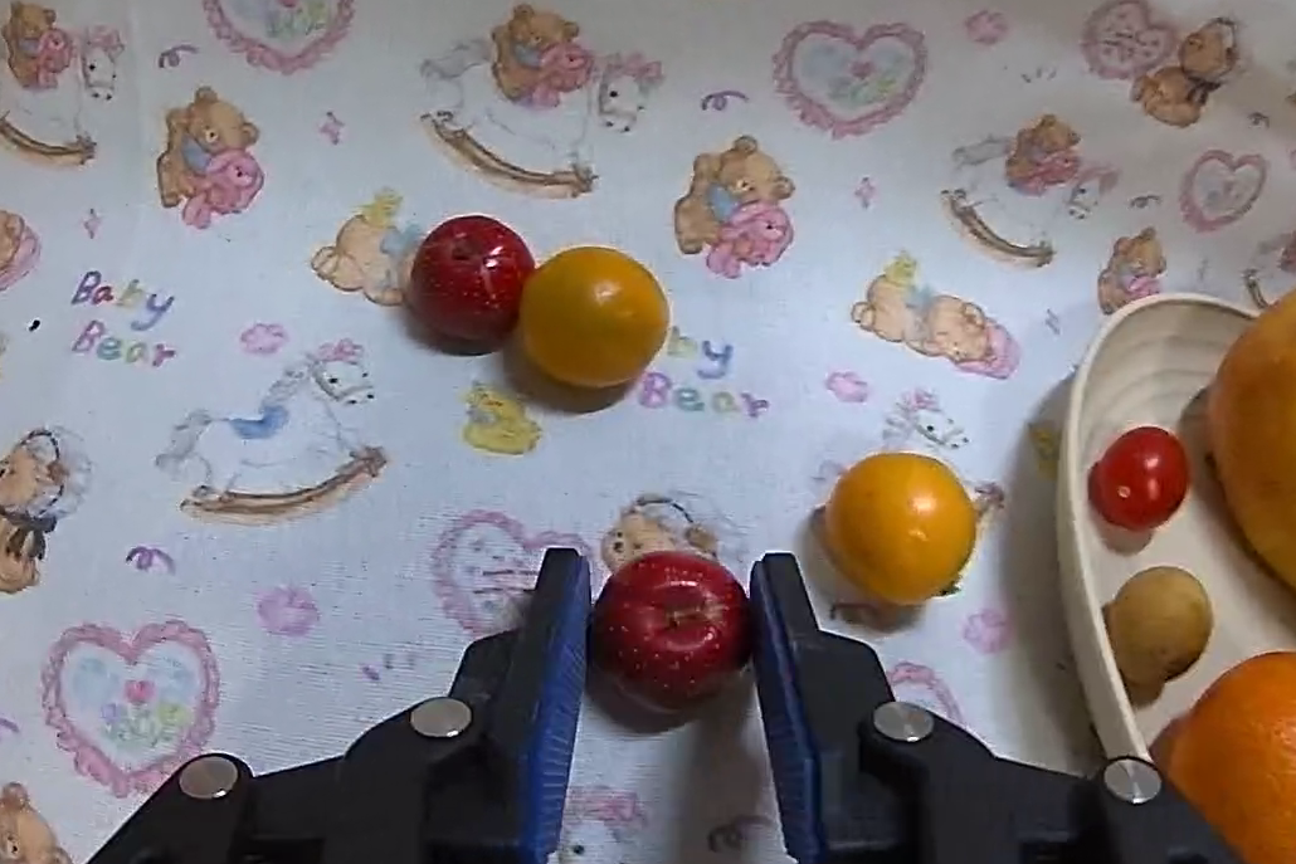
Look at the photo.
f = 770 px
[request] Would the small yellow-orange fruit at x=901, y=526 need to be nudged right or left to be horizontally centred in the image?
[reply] Left
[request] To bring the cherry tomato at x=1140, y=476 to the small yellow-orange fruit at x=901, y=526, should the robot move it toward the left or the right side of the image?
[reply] Left
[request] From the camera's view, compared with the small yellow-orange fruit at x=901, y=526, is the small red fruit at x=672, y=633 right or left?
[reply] Left
